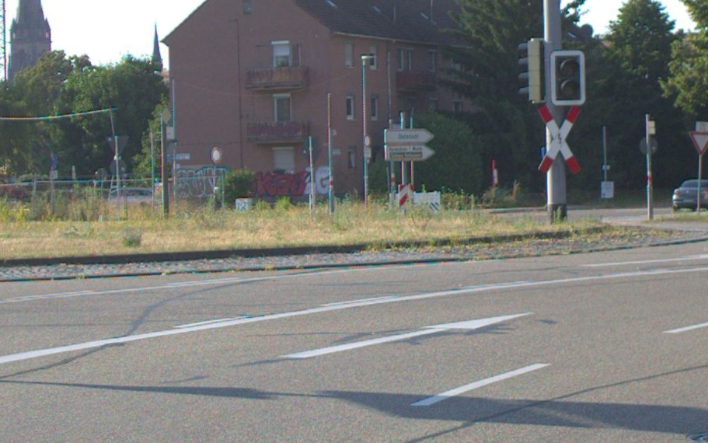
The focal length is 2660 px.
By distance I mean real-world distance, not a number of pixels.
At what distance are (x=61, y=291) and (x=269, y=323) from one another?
5.10 m

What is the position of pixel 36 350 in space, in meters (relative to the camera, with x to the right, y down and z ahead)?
(-2.51, 1.02, 20.98)

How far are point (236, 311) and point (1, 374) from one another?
6.60 metres

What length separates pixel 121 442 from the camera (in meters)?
14.5

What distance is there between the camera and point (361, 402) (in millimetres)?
16789

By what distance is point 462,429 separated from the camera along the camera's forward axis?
49.4 ft

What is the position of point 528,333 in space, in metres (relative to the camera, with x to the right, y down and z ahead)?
(1.46, 0.92, 22.27)

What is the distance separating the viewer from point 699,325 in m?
22.8

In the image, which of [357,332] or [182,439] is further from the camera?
[357,332]

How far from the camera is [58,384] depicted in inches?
719

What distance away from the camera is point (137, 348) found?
21.1 m

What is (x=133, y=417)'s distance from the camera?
1592 cm

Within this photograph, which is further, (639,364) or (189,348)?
(189,348)

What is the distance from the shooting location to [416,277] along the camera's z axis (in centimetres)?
3089

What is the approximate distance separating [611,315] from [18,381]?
7.44m

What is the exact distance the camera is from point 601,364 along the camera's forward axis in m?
19.4

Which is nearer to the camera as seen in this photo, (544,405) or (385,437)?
(385,437)

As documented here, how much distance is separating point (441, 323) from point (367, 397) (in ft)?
20.5

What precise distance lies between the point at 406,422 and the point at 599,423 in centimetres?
112

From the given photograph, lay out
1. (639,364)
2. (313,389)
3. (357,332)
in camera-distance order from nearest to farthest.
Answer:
(313,389) → (639,364) → (357,332)

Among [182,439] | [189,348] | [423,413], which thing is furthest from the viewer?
[189,348]

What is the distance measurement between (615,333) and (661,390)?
475 centimetres

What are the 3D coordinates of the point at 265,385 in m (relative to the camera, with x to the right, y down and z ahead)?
(-0.60, 1.11, 18.07)
